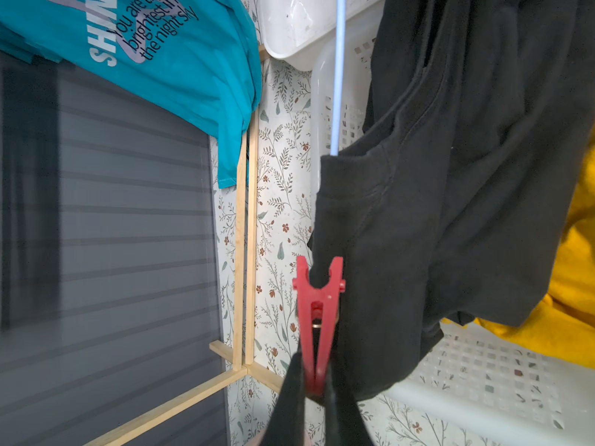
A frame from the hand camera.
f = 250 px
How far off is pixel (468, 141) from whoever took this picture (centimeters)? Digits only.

17.1

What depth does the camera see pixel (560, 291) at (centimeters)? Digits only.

16.7

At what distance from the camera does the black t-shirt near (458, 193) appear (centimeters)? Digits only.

17.7

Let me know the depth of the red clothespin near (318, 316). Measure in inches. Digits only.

4.0

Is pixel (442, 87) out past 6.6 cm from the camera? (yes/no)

Yes

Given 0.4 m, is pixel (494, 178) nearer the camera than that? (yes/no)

Yes

